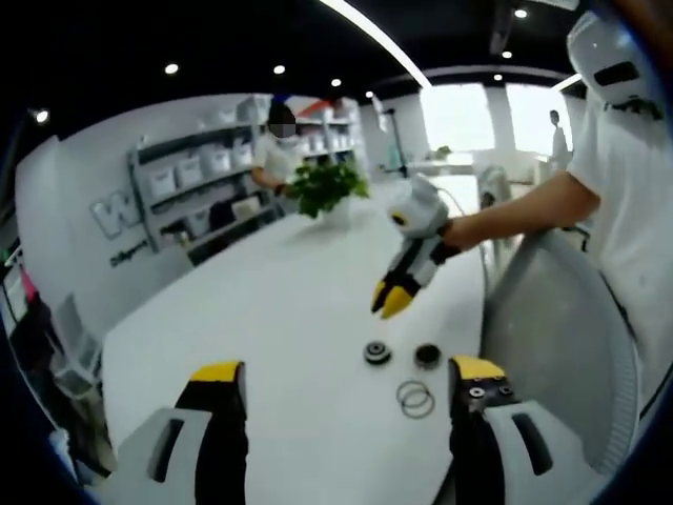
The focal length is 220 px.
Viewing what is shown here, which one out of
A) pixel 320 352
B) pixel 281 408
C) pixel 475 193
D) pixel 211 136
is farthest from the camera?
pixel 211 136

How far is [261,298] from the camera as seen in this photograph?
1.890 ft

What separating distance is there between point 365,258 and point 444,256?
0.375 meters

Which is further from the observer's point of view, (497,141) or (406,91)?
(406,91)

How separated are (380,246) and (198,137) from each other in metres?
2.304

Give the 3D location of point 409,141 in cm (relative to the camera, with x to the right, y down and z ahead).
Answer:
(158.9, -274.0, 460.4)

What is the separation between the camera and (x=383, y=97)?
4385 mm

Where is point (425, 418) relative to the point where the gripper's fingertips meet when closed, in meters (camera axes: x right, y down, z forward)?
(0.102, 0.144, 0.100)

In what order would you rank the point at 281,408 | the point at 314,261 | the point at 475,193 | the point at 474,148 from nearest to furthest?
the point at 281,408, the point at 314,261, the point at 475,193, the point at 474,148

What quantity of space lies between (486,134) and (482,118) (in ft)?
1.223

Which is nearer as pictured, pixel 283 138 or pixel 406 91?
pixel 283 138

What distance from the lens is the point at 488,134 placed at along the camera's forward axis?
3.553 metres

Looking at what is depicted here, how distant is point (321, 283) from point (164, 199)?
188.7 cm

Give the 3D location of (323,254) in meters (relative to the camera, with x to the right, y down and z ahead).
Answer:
(-0.063, -0.013, 0.750)

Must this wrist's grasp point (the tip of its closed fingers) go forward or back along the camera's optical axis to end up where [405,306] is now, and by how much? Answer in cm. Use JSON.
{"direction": "forward", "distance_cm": 17.3}

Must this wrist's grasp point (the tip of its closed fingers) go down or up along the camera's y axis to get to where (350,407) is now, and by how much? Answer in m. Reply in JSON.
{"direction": "down", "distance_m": 0.147}

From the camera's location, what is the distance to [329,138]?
3321 mm

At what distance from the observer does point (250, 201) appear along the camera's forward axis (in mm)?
2496

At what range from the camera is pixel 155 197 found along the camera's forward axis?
55.70 inches

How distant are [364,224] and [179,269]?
3.430 feet

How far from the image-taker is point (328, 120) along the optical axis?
126.73 inches

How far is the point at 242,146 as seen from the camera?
2.063 meters

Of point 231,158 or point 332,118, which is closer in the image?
point 231,158

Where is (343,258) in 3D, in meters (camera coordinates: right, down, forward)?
(0.004, 0.001, 0.690)

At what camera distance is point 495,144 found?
3.572 meters

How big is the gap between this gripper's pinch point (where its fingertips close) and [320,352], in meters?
0.275

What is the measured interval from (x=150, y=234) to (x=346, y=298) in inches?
93.17
